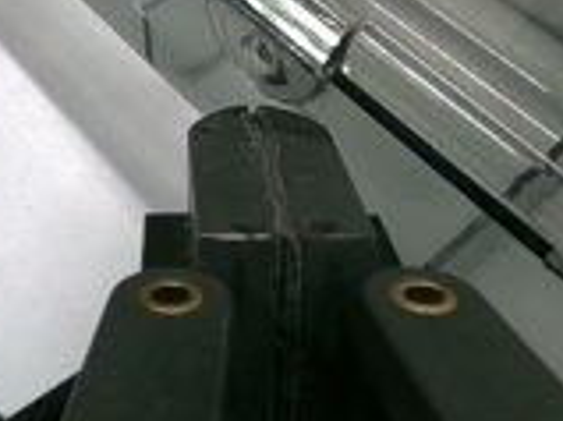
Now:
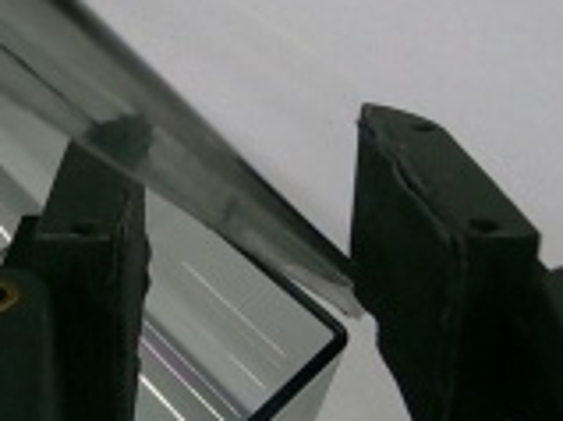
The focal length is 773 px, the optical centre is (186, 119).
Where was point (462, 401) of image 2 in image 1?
on the gripper
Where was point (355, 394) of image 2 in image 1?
out of view
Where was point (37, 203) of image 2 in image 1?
out of view
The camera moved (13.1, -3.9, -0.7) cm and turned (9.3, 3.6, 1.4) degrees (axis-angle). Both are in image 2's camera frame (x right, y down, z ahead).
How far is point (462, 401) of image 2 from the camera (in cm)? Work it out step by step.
Same point in image 1: it moves with the camera, so can't triangulate
Estimated depth ≈ 7.4 cm
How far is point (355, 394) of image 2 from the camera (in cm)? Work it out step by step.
Same point in image 1: out of view, so can't triangulate
Estimated depth ≈ 15.7 cm
